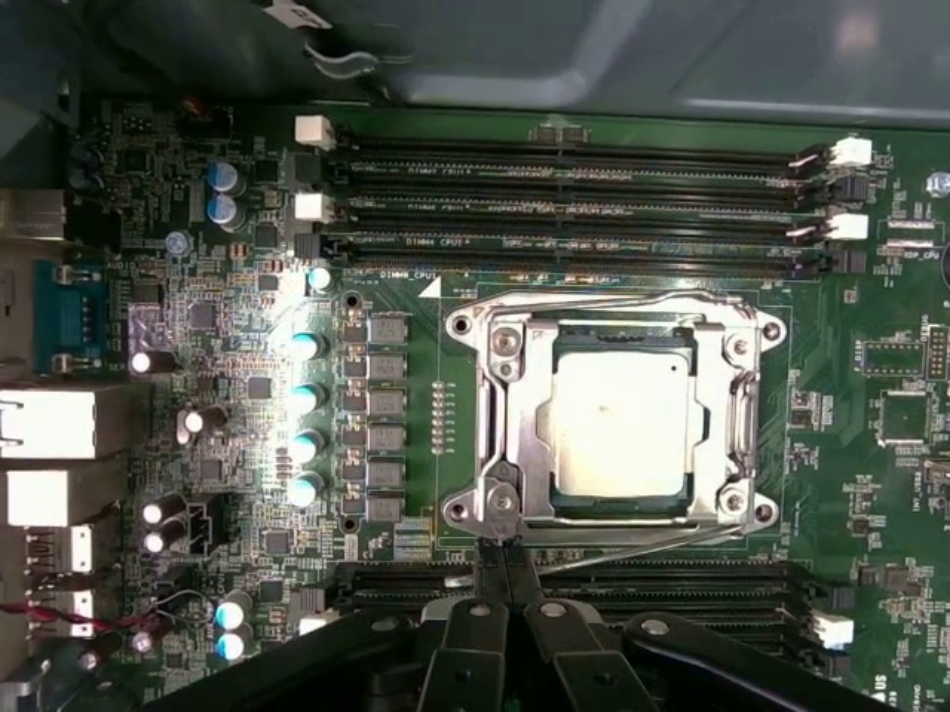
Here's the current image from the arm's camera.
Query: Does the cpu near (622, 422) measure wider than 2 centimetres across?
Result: Yes.
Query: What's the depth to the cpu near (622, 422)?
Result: 17.2 centimetres.
